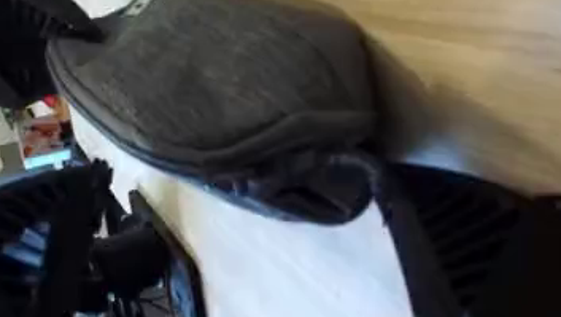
How far does the point at <240, 305> lie from the point of view of this shot? Reply in plain English.
From the lens, the point at <240, 305> is about 440 mm away.
Relative to the camera, is the point at <148, 75> farther off than the point at <140, 277>?
No
Identify the one closer to the camera: the point at <428, 58> or the point at <542, 93>. Reply in plain English.
The nearer to the camera, of the point at <428, 58> and the point at <542, 93>, is the point at <542, 93>.
